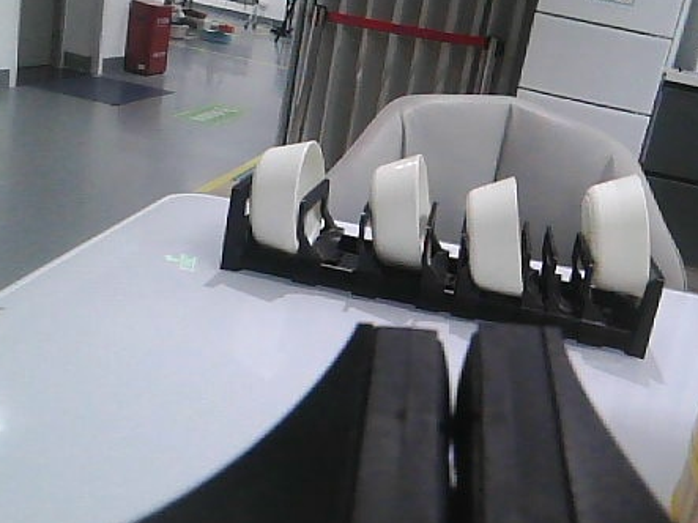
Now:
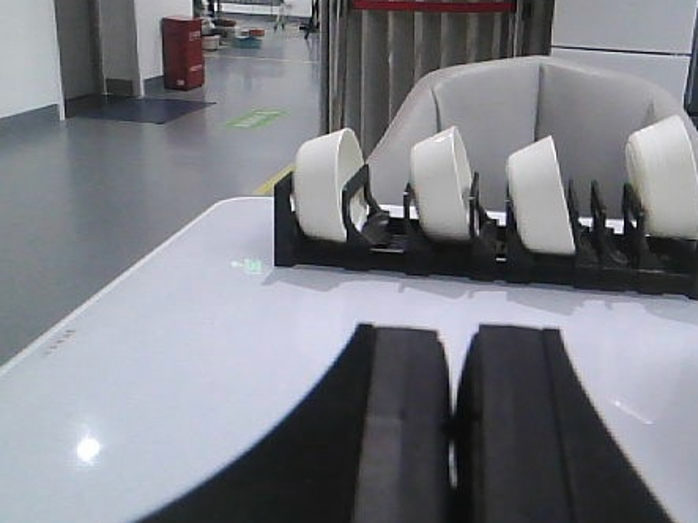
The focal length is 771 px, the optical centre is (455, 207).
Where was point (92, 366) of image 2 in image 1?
[17, 347]
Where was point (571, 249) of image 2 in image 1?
[518, 291]
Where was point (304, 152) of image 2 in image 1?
[268, 157]
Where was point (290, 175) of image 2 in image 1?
[249, 179]
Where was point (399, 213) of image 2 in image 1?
[353, 232]
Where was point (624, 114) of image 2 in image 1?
[584, 165]
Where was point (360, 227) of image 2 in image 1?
[312, 241]
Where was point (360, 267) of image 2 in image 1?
[307, 280]
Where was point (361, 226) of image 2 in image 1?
[313, 239]
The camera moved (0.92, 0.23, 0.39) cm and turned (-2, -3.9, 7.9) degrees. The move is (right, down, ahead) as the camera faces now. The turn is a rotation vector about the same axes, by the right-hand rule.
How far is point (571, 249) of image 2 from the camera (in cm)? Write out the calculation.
Match in image 1: (518, 291)
Lens distortion: small
With the camera's turn undone = (518, 291) rotated by (2, 3.9, -7.9) degrees = (580, 251)
Parallax in x = 580 - 571 = 9 px, too small to triangulate
Depth by eye: about 70.3 cm
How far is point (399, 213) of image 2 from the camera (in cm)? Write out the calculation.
Match in image 1: (353, 232)
Lens distortion: small
With the camera's turn undone = (353, 232) rotated by (2, 3.9, -7.9) degrees = (408, 215)
Parallax in x = 408 - 399 = 9 px, too small to triangulate
Depth by eye: about 89.7 cm
